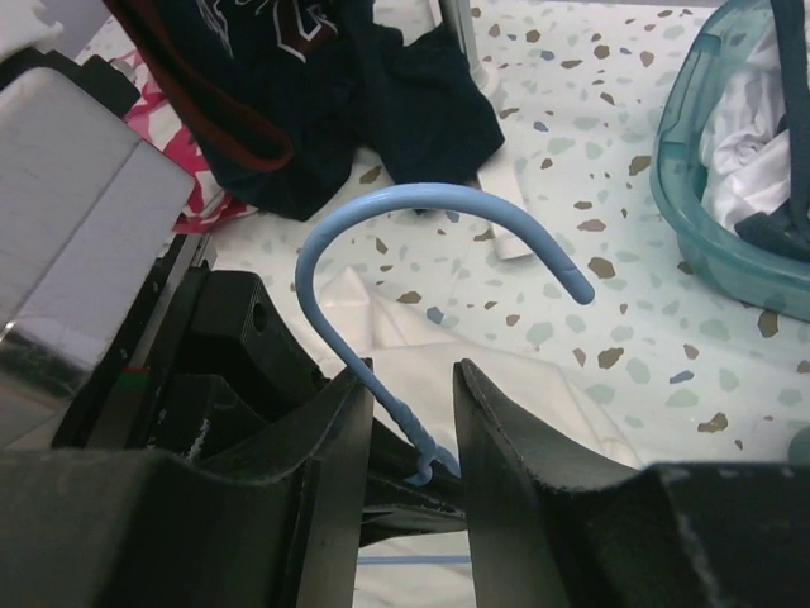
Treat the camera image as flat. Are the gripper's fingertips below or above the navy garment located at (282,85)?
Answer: below
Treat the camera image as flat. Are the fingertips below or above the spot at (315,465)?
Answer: above
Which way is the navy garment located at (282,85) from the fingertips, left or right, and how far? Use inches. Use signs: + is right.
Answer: -4.2
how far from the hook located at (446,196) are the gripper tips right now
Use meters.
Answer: 0.074
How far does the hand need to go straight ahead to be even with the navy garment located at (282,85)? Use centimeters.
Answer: 32.1
